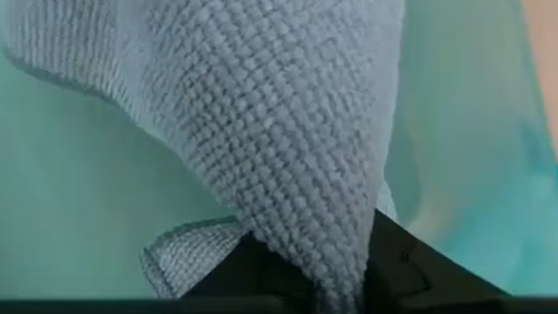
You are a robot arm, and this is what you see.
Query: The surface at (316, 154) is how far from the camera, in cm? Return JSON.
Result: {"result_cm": 7.8}
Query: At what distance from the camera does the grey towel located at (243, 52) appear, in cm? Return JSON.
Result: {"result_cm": 7.9}
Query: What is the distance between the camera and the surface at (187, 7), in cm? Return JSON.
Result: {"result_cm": 8.0}
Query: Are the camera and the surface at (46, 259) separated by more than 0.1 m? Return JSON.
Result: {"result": true}
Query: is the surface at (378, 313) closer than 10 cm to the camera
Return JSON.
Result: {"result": true}
